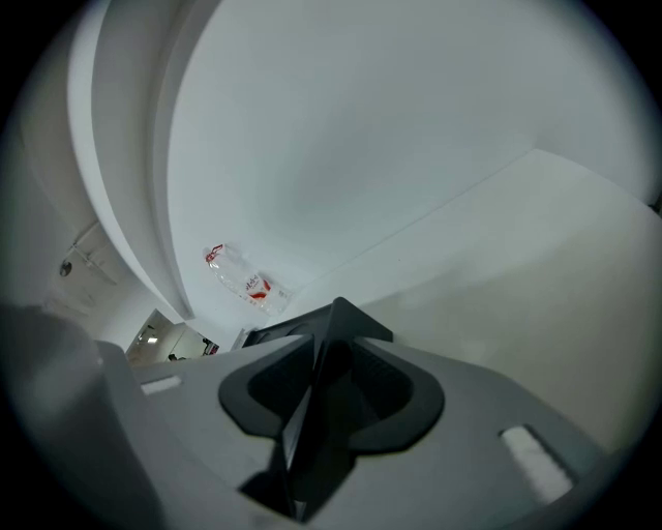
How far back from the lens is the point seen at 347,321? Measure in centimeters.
Around 12.4 centimetres.
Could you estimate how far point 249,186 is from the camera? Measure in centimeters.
Around 27.8 centimetres.
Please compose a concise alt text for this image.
A fisheye view of a dark gripper facing a clear plastic item with red markings against a pale surface.
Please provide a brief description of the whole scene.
A dark gripper on a grey mount extends into view from the bottom of a wide-angle image with dark, rounded corners. Beyond it are plain, pale surfaces and a clear plastic item with red markings. A small part of a room is visible at the lower left.
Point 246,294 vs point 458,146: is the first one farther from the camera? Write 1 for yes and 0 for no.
1
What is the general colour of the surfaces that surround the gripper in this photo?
The surrounding surfaces are mostly plain white or pale grey.
